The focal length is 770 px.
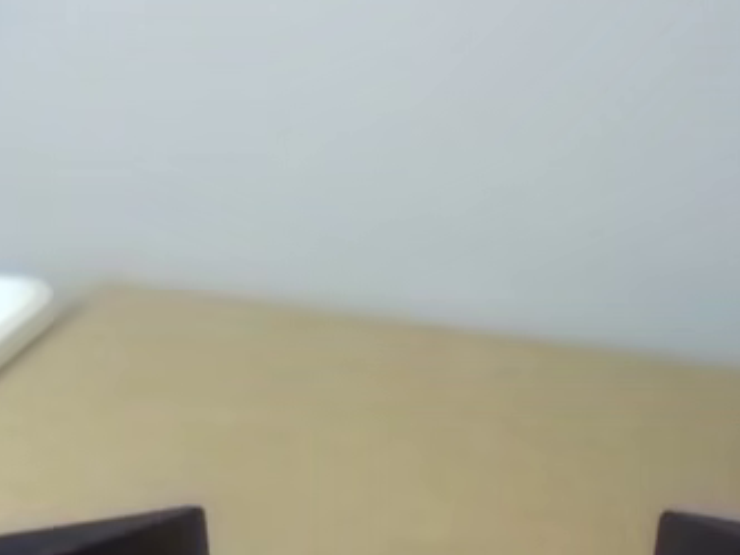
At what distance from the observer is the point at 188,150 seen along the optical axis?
2.468 ft

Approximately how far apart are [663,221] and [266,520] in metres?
0.532

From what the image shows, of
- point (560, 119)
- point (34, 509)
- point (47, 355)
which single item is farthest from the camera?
point (560, 119)

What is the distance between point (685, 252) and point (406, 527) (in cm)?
50.5

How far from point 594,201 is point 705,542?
0.654 metres

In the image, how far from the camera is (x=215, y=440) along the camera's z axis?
376 mm

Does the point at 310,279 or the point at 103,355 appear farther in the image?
the point at 310,279

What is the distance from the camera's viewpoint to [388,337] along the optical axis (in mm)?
526

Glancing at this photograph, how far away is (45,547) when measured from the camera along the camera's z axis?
71 mm

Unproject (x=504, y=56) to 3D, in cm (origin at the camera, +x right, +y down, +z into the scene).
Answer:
(12.1, -20.4, 68.0)

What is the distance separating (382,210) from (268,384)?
1.108 feet

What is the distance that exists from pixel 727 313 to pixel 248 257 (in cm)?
49.3

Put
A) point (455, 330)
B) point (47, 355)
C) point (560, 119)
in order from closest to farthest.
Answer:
point (47, 355) → point (455, 330) → point (560, 119)

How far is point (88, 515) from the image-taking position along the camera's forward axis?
0.988ft

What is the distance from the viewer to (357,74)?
0.705m

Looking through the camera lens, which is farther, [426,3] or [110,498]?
[426,3]

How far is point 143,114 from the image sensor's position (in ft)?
2.447

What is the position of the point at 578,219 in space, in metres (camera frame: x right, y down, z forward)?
(0.198, -0.057, 0.717)

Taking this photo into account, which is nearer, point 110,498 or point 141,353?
point 110,498

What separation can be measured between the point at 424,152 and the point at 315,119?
0.109 m

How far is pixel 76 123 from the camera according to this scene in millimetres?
758

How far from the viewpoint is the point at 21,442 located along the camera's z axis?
34.7 cm

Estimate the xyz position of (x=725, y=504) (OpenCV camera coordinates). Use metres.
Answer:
(0.184, 0.117, 0.356)
